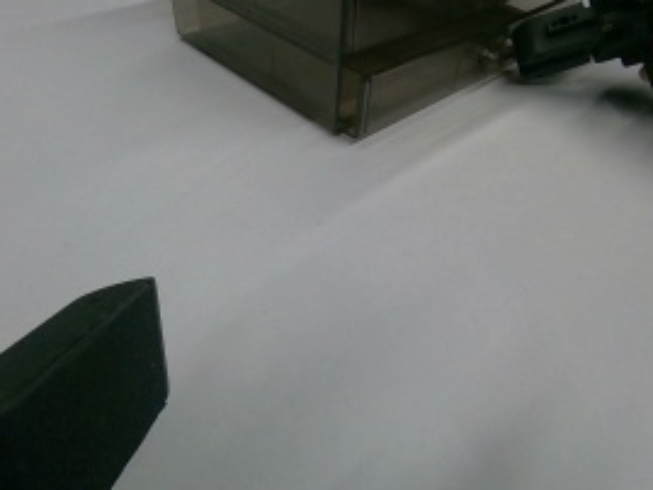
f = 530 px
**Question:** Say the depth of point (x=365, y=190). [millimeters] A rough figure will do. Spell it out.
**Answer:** Two hundred thirty-five millimetres

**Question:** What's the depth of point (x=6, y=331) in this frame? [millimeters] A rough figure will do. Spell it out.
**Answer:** One hundred seventy-five millimetres

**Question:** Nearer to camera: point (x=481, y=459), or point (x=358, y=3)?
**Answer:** Point (x=481, y=459)

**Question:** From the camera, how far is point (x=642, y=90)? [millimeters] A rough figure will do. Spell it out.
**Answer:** Three hundred twenty-four millimetres

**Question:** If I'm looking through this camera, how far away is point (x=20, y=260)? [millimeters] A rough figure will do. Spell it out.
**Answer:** One hundred ninety-six millimetres

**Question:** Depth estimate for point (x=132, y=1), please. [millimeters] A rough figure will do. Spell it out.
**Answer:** Three hundred fifty-four millimetres

